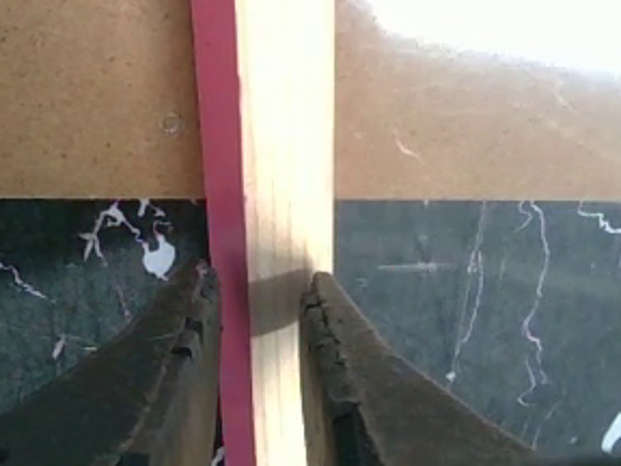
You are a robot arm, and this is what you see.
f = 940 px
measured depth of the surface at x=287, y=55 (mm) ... 143
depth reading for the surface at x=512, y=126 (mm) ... 179
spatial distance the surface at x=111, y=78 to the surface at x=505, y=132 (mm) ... 78
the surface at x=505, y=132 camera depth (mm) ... 179
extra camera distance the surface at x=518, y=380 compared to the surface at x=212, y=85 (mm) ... 80
